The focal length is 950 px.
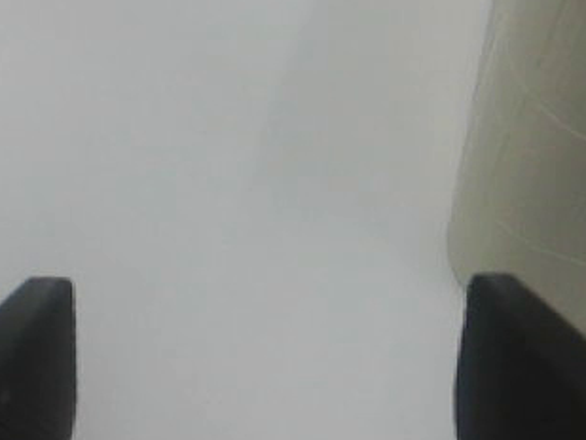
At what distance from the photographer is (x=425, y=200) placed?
0.425 meters

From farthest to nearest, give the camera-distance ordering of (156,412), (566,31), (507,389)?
1. (156,412)
2. (566,31)
3. (507,389)

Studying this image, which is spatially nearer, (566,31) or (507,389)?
(507,389)

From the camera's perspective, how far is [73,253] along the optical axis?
1.302 ft

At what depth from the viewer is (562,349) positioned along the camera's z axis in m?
0.100

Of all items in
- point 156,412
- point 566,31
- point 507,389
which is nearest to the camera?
point 507,389

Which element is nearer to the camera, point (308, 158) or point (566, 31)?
point (566, 31)

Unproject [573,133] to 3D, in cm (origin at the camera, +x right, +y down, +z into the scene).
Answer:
(8.5, -2.6, 28.8)

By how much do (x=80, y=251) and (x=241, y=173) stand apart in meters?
0.078

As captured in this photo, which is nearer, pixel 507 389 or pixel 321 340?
pixel 507 389

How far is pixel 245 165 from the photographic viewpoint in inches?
16.79

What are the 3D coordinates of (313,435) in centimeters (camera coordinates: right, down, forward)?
(0.8, 7.9, 36.9)

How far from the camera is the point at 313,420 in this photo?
0.372 metres

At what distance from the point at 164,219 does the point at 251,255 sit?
0.134 feet

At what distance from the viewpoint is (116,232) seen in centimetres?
40.4

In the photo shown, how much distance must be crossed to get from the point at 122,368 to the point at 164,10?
0.188 metres

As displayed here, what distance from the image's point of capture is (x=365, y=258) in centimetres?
40.8

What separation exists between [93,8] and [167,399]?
20.4 cm

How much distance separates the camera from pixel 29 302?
107 millimetres

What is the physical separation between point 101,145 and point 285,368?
13.1 cm

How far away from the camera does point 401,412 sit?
376 mm

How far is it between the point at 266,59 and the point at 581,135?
0.205 metres

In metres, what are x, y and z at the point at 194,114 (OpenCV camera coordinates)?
(-0.046, -0.049, 0.438)
